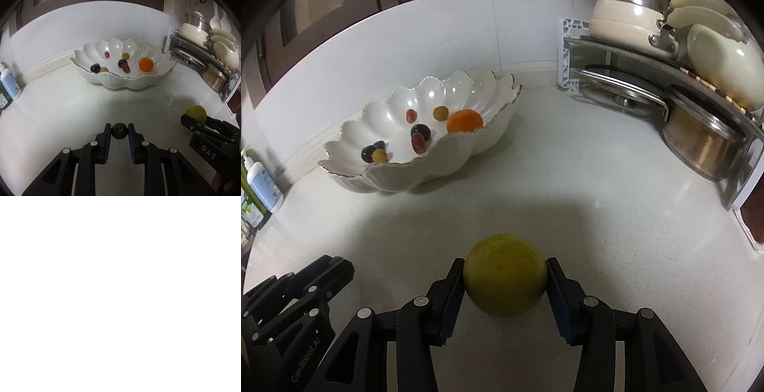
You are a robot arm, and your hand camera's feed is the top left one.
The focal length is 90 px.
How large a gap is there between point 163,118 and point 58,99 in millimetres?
242

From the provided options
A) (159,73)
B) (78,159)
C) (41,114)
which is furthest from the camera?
(159,73)

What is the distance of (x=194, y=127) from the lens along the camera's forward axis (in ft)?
0.32

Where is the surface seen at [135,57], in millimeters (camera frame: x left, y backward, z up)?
(-57, -311, 166)

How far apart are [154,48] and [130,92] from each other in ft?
0.68

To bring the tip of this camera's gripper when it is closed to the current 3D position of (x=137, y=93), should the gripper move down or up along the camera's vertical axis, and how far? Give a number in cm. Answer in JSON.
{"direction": "up", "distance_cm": 5.5}

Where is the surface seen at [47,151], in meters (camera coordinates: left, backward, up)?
(0.133, -0.113, -0.090)

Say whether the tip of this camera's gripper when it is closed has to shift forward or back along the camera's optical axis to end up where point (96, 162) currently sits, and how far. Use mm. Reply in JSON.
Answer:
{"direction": "back", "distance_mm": 67}

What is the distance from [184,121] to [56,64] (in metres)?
0.43

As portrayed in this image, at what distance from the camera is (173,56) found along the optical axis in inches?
16.45

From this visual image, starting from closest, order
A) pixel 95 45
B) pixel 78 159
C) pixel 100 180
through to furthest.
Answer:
pixel 78 159 → pixel 100 180 → pixel 95 45

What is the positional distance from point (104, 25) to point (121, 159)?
409 millimetres

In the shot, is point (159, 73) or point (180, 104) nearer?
point (180, 104)

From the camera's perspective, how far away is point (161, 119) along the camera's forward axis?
0.545ft

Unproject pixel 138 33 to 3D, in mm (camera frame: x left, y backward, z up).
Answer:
(-86, -332, 314)

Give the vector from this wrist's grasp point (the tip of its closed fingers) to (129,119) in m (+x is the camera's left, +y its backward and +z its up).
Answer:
(-0.018, -0.037, 0.004)

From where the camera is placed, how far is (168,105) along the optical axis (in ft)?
0.62

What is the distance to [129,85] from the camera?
16.9 centimetres

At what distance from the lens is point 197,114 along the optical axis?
0.12 m

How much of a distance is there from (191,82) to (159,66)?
15.4 centimetres

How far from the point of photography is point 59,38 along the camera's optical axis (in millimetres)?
224

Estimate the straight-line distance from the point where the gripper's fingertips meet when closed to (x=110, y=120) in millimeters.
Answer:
38

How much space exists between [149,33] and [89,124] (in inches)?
18.37

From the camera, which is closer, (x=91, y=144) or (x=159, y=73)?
(x=91, y=144)

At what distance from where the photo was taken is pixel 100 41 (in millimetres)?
291

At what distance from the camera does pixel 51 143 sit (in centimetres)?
12.6

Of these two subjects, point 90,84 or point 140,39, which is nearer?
point 90,84
